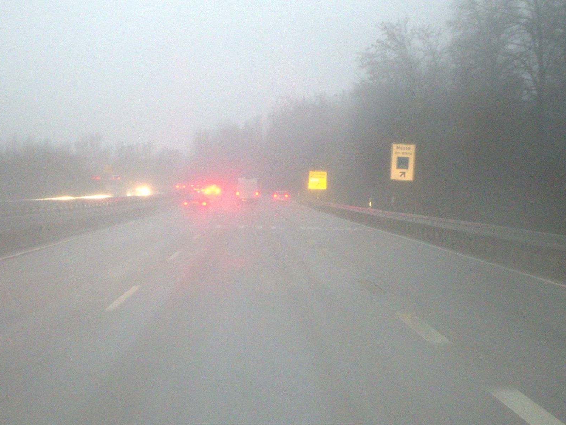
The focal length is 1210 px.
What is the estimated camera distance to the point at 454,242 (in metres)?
61.7

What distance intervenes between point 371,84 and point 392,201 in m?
6.01

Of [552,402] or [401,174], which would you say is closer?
[552,402]

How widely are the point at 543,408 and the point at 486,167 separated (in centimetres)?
5369

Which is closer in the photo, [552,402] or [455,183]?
[552,402]

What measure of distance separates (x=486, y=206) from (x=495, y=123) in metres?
4.17

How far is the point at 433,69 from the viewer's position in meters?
61.4

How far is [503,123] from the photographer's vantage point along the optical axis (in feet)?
201

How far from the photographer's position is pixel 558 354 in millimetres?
12121

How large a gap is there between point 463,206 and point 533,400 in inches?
2090

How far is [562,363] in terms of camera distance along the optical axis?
1130cm

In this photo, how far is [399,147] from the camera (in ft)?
203

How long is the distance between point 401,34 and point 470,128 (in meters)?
5.83

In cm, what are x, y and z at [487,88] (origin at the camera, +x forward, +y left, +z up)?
(6109, -1027, 617)

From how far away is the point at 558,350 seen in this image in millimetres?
12203

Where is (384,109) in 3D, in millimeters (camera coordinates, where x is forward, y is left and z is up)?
(61685, -5167, 5204)

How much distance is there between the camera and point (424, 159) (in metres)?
61.8

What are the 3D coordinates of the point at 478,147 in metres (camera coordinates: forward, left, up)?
(61.41, -9.89, 3.25)

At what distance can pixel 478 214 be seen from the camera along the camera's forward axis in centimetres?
6140

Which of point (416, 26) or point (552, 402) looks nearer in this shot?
point (552, 402)

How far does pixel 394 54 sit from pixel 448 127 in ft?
15.1
